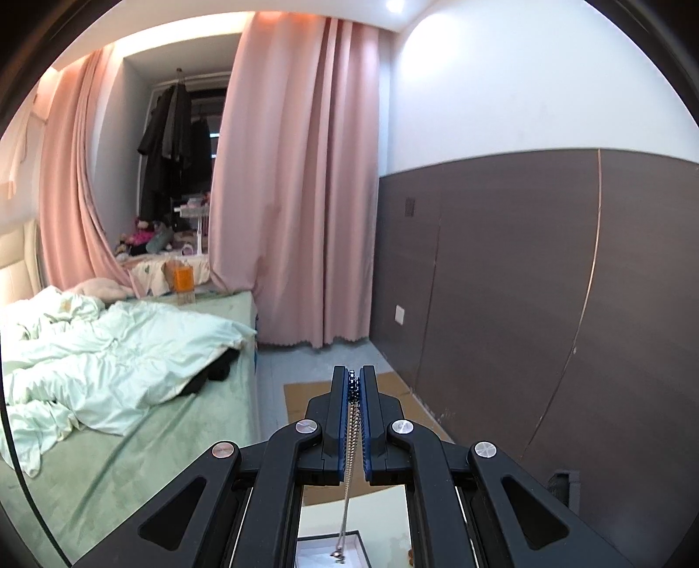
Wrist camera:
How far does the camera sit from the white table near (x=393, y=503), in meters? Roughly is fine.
0.37 m
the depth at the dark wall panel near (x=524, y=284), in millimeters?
702 mm
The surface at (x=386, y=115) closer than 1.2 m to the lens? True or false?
false
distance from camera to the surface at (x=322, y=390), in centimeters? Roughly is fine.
137 cm
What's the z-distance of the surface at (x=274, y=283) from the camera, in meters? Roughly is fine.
1.53 m
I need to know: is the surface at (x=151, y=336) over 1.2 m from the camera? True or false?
false
